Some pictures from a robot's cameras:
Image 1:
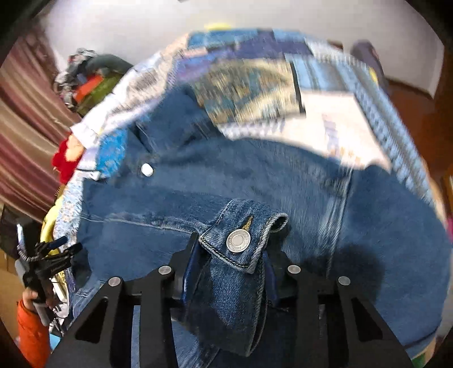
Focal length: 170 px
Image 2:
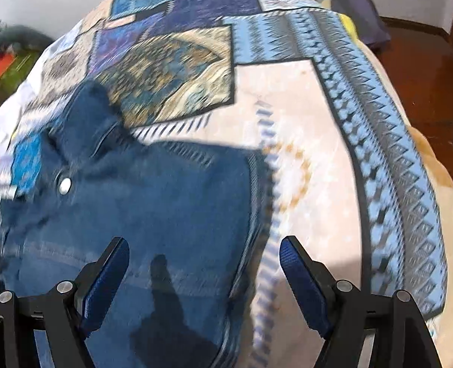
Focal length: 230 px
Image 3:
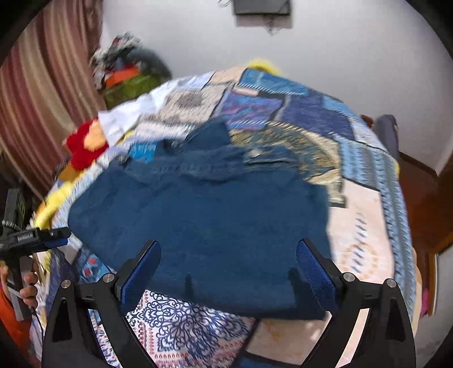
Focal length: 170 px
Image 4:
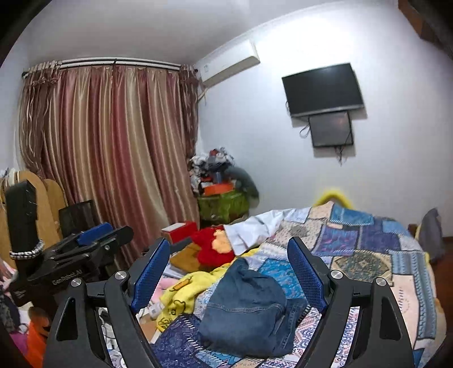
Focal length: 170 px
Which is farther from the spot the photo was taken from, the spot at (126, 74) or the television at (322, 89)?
the spot at (126, 74)

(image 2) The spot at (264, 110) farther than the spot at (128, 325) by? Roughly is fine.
63 millimetres

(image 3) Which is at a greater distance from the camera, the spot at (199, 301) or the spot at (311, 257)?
the spot at (199, 301)

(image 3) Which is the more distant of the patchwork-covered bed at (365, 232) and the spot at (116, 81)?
the spot at (116, 81)

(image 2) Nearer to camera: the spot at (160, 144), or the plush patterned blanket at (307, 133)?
the plush patterned blanket at (307, 133)

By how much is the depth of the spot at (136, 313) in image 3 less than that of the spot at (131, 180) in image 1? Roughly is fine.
114 millimetres

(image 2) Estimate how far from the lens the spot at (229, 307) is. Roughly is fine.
138 millimetres

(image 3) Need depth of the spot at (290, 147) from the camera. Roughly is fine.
292 millimetres

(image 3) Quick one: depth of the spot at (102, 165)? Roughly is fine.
388 millimetres

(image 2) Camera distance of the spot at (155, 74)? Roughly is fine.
255 millimetres

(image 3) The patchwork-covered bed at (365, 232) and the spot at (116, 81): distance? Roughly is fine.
1701 millimetres

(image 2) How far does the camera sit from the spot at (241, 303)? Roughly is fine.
142 millimetres

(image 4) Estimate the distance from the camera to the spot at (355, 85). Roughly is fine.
1001 millimetres

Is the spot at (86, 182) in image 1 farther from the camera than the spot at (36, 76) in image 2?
no

